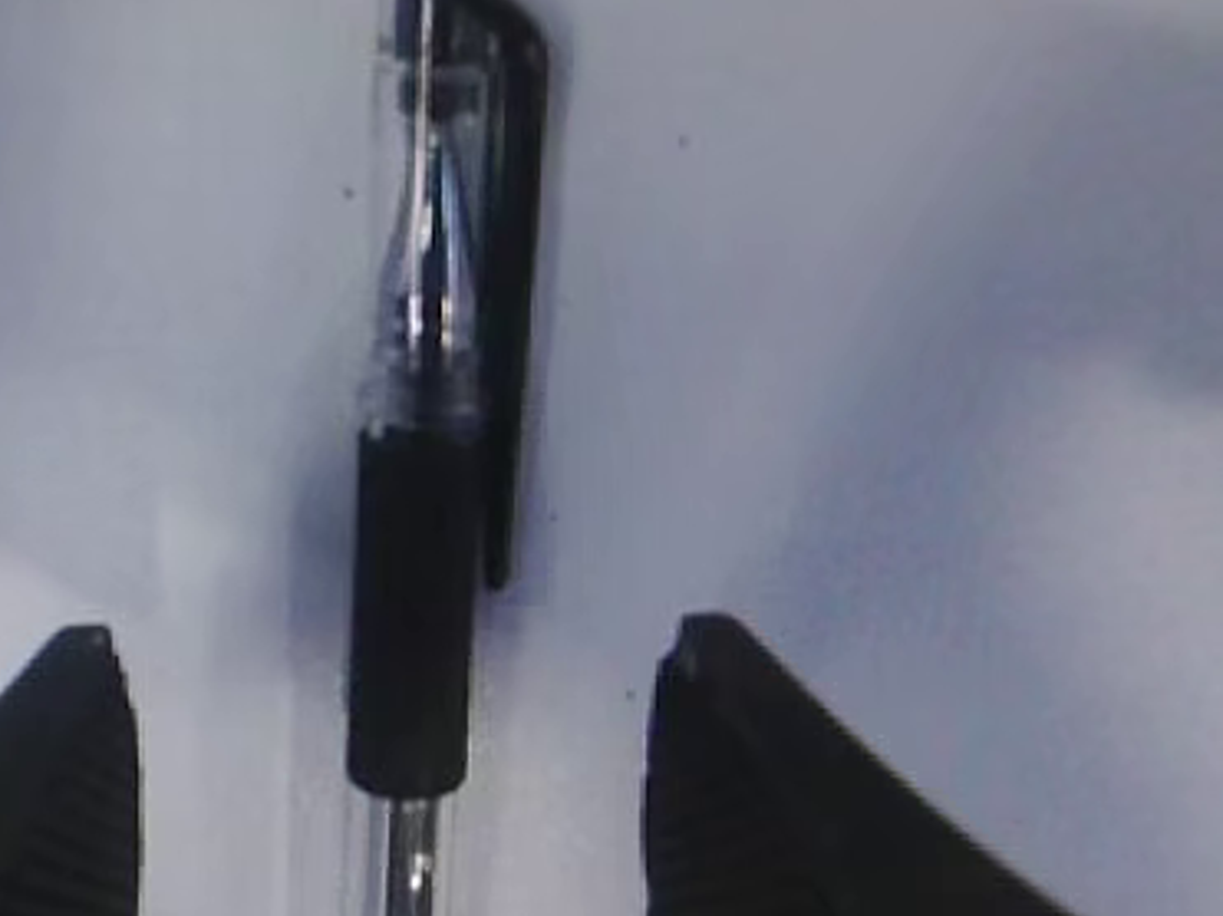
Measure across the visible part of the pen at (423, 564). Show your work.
Actual size ≈ 1.3 cm
Opposite edges: (354, 561), (509, 569)
Apparent size = √((509 - 354)² + (569 - 561)²) = 155 px
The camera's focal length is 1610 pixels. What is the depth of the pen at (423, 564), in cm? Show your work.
Distance from the camera = focal length · actual size / apparent size = 1610 · 1.3 / 155 = 13.5 cm
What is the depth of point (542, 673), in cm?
13.9
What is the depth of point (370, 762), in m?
0.13
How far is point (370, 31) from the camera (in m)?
0.13
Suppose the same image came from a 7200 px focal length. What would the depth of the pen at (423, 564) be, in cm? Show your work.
Distance from the camera = focal length · actual size / apparent size = 7200 · 1.3 / 155 = 60.4 cm
